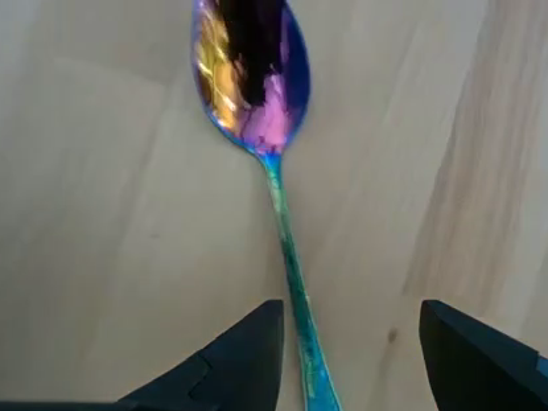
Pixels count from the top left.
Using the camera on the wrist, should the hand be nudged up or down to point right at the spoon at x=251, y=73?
Should be up.
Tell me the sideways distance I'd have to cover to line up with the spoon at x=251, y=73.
Should be 1.2 inches left.
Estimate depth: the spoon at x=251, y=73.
Roughly 5.4 inches.
